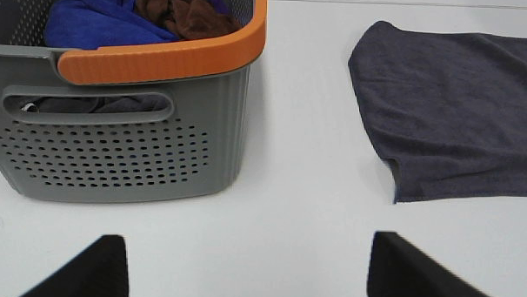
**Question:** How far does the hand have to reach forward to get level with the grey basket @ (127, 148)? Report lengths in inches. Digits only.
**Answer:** 9.2

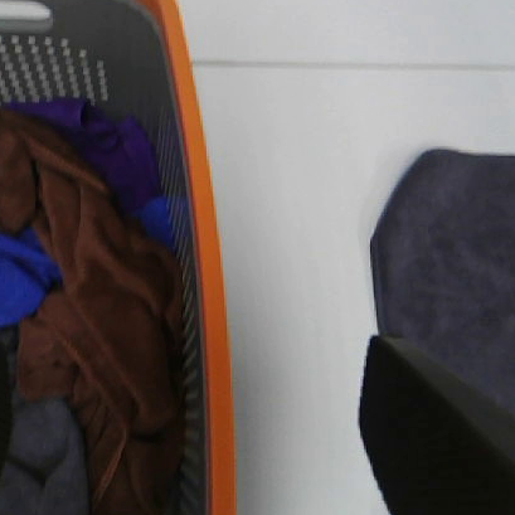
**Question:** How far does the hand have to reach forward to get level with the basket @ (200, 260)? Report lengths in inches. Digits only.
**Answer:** 5.9

